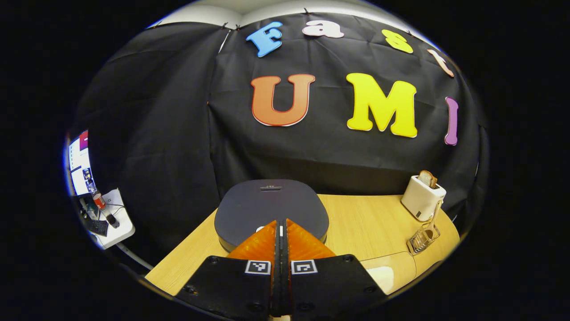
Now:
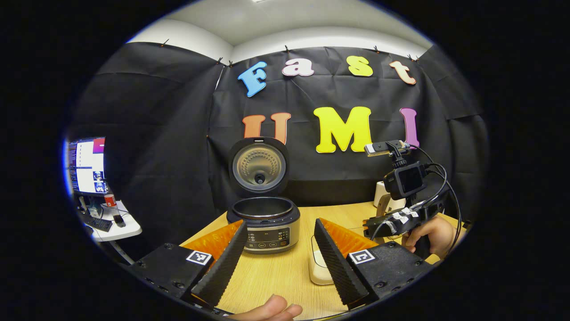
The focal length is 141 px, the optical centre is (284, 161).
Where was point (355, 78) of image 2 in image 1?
[394, 50]
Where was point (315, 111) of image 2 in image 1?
[348, 77]
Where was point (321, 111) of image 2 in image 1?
[356, 77]
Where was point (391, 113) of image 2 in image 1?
[435, 98]
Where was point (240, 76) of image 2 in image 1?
[249, 37]
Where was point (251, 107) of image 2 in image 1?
[262, 68]
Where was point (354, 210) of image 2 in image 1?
[379, 204]
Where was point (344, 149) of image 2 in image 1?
[382, 128]
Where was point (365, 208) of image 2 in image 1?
[391, 203]
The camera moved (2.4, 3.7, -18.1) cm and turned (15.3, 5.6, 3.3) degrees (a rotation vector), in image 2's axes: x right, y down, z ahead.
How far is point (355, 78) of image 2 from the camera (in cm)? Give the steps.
In image 1: (394, 50)
Lens distortion: too large to triangulate
Depth by eye ≈ 65.1 cm
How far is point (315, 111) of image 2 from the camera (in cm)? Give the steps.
In image 1: (348, 77)
Lens distortion: too large to triangulate
Depth by eye ≈ 73.6 cm
